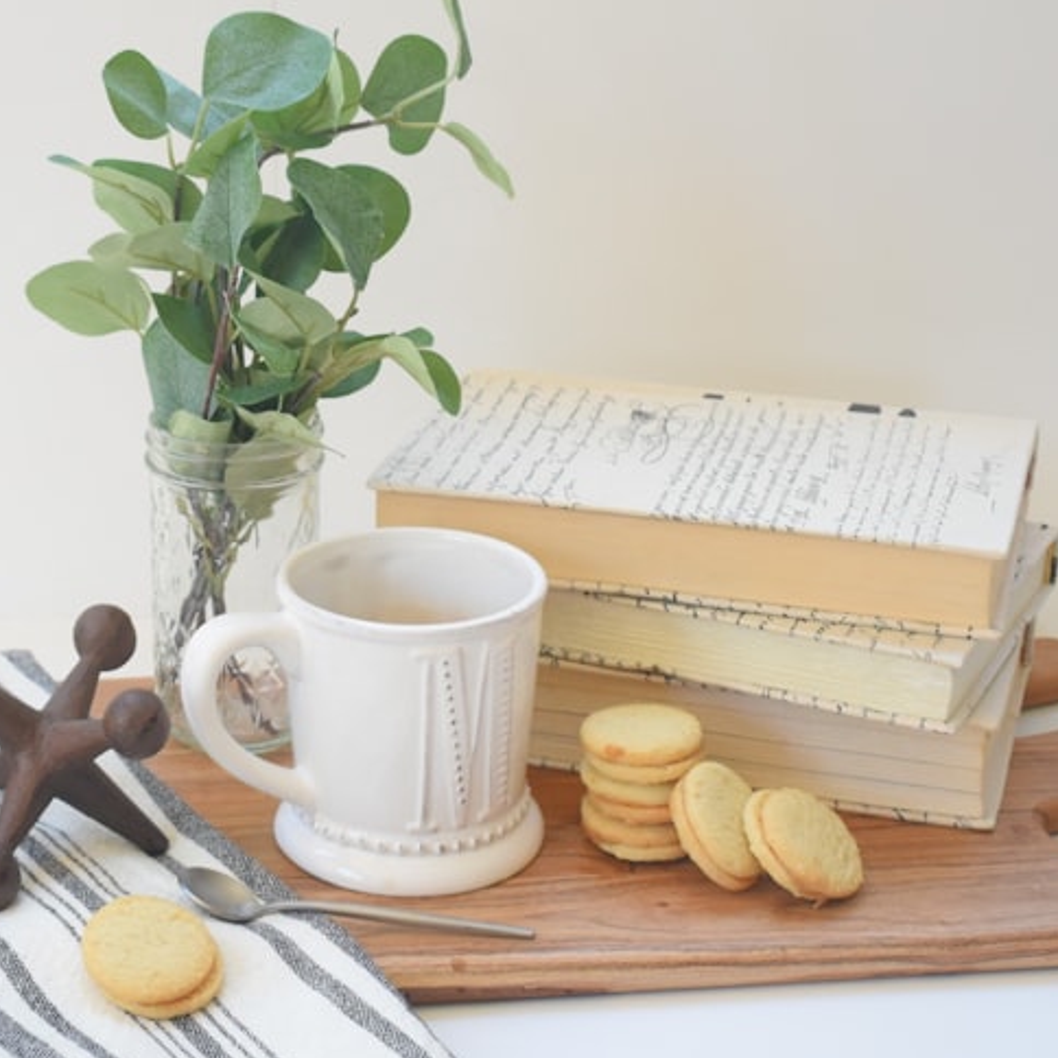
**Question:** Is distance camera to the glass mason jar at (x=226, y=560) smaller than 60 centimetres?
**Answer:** no

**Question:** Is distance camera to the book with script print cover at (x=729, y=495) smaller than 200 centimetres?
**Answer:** yes

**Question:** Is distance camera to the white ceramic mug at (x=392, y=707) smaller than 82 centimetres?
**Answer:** no

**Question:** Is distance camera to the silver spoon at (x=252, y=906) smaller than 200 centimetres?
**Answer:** yes

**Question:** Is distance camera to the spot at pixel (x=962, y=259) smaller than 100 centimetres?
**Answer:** no

